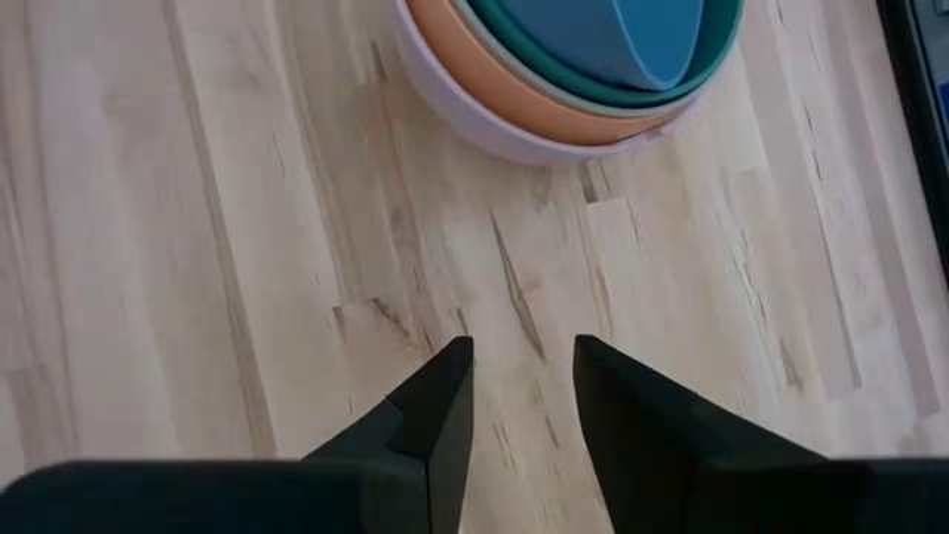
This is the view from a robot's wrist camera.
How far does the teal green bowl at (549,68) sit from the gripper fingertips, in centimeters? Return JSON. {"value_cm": 13.2}
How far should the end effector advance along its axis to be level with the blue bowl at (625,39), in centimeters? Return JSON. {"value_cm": 10.0}
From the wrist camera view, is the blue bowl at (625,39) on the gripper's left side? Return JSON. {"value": false}
